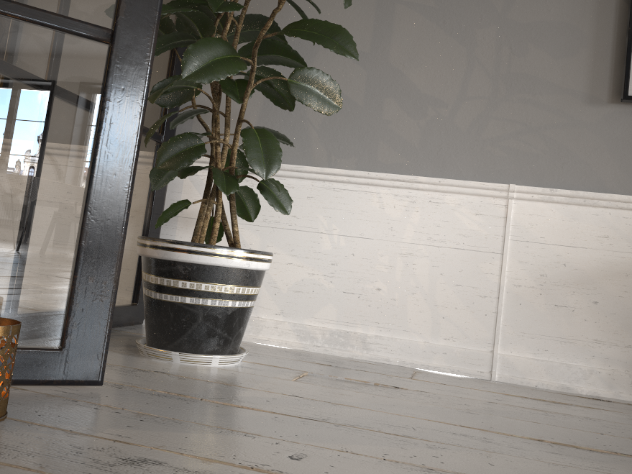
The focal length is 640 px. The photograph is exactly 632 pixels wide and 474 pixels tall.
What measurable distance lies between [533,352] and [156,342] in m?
1.10

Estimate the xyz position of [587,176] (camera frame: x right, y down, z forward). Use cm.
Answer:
(83, -18, 192)

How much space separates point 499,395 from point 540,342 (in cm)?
32

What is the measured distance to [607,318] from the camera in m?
1.88

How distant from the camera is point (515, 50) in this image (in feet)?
6.55

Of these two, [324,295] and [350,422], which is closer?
[350,422]

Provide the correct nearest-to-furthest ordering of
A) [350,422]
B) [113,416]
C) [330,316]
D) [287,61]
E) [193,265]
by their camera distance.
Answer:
[113,416], [350,422], [193,265], [287,61], [330,316]

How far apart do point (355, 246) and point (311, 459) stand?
117cm

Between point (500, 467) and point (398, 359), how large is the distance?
0.98 metres

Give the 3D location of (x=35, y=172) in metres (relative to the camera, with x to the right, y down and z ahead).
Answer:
(-0.50, -0.11, 1.15)

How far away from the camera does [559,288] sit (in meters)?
1.92

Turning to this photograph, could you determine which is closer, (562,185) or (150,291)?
(150,291)

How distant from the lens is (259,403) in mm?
1267

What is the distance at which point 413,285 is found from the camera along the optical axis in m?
2.03

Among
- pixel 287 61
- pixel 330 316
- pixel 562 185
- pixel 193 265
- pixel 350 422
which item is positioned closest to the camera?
pixel 350 422

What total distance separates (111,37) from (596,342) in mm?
1562

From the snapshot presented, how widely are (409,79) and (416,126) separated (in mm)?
161

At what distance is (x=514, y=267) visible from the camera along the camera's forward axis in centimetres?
195

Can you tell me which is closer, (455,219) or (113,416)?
(113,416)

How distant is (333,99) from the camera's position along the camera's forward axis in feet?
5.42

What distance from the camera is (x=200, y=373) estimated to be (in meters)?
1.48

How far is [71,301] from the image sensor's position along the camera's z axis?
1174 millimetres

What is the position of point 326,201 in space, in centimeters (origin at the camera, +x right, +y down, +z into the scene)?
(4, -12, 211)
